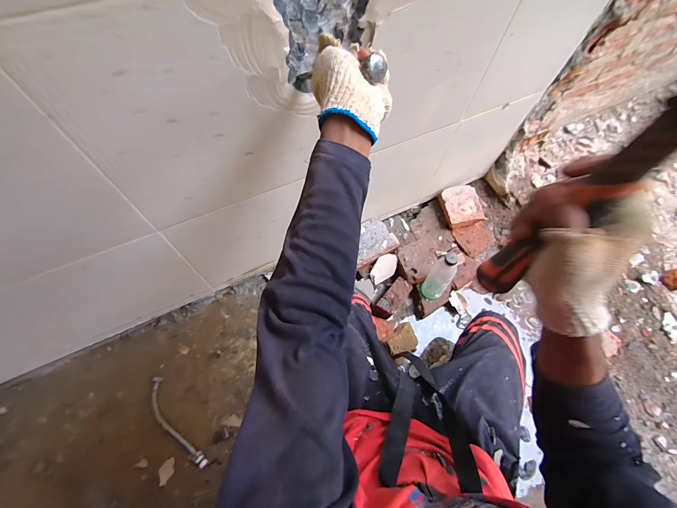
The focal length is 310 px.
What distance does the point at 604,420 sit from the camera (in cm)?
29.7

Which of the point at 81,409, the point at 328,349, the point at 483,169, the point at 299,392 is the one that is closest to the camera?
the point at 299,392

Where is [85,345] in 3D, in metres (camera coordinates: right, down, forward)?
(-0.601, 0.218, 0.741)

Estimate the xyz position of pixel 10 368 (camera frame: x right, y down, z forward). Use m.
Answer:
(-0.713, 0.248, 0.675)

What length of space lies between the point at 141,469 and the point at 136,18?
2.759 feet

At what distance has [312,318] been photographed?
0.958 feet

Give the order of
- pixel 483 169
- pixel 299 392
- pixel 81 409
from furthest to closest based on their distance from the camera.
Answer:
pixel 483 169 > pixel 81 409 > pixel 299 392

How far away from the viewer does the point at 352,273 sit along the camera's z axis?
0.331 meters

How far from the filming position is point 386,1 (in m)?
0.391

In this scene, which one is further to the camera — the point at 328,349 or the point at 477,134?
the point at 477,134

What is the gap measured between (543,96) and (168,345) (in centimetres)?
114.1

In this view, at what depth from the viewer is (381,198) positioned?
0.835 meters

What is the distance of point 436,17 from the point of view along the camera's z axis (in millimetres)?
439

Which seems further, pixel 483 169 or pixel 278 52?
pixel 483 169

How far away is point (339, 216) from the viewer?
1.023 ft

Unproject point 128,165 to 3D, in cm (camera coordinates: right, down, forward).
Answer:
(-27.6, -11.6, 40.9)

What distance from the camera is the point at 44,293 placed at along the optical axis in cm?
64.1

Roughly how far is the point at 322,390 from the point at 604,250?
22.7cm

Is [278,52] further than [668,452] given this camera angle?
No

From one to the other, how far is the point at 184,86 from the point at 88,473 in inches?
31.79

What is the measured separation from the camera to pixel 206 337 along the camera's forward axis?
2.734 feet

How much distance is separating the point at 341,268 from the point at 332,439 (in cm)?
14.9

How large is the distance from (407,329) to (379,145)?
462 mm
